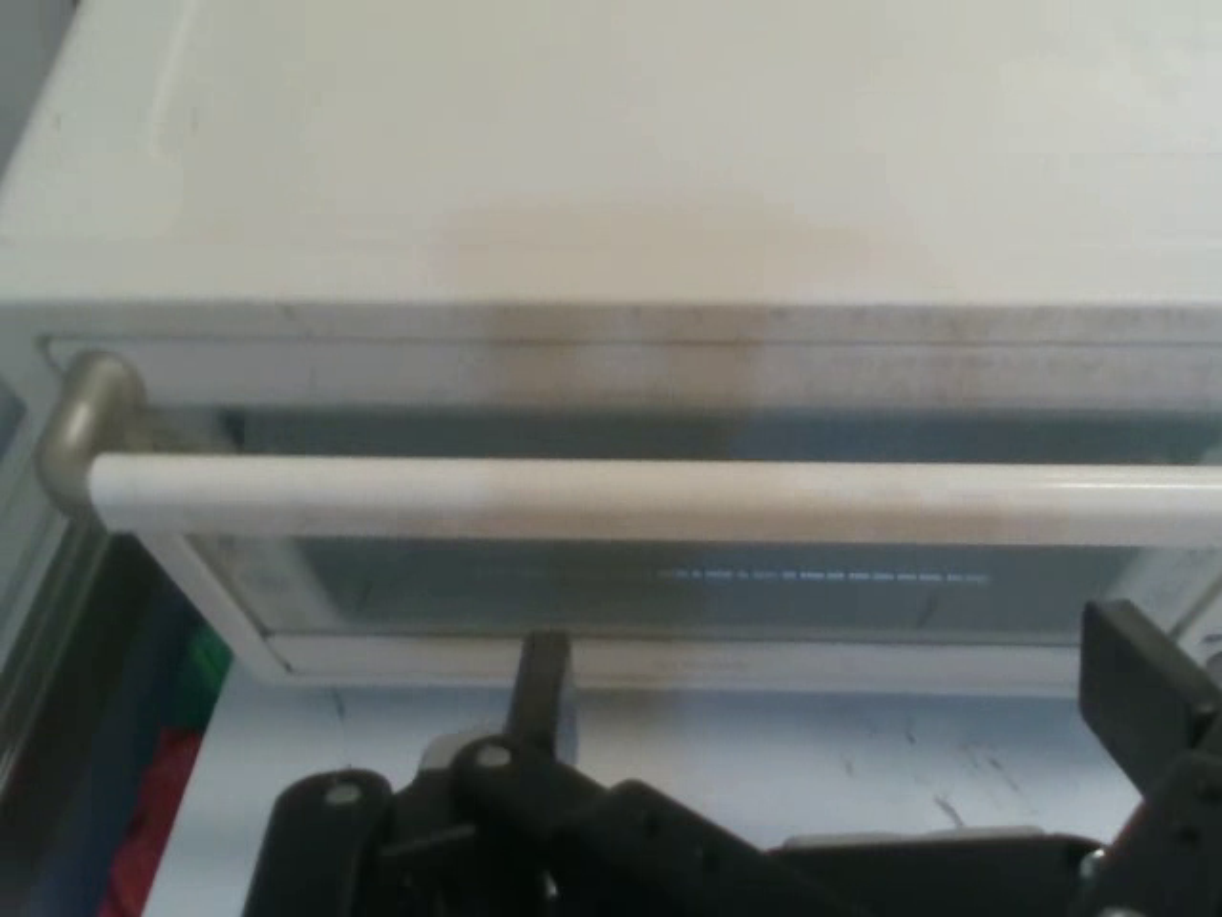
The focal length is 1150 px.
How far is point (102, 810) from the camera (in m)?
0.702
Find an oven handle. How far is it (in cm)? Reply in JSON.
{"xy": [652, 497], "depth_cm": 30.7}
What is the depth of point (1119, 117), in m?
0.345
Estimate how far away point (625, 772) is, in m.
0.554
